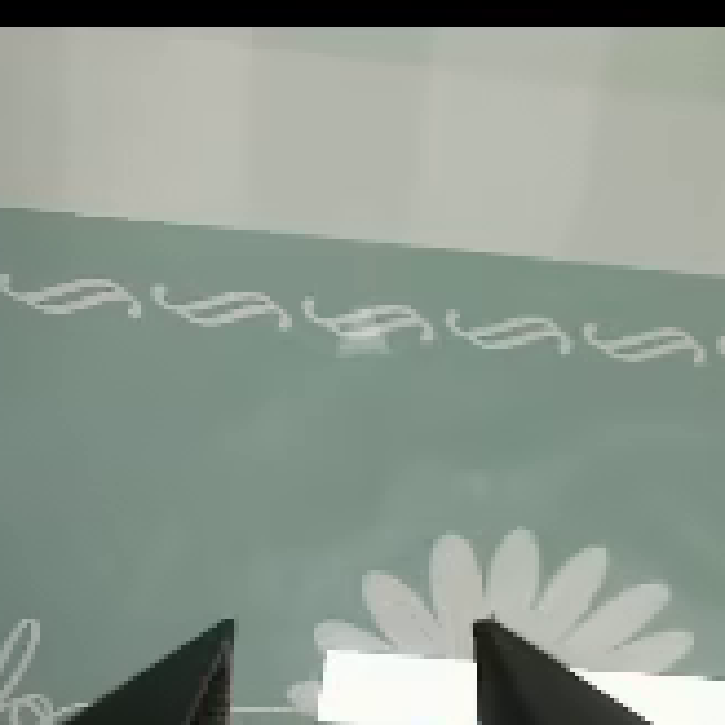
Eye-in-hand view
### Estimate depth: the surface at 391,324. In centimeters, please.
It's roughly 24.9 cm from the lens.

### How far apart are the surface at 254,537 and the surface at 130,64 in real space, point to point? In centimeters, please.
About 11.8 cm apart.

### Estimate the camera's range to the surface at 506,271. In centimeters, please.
Its depth is about 24.9 cm.

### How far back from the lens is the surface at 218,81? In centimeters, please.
Estimated at 22.8 cm.

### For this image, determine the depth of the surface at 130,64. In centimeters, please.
Around 22.5 cm.

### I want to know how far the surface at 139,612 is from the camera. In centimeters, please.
26.5 cm or so.

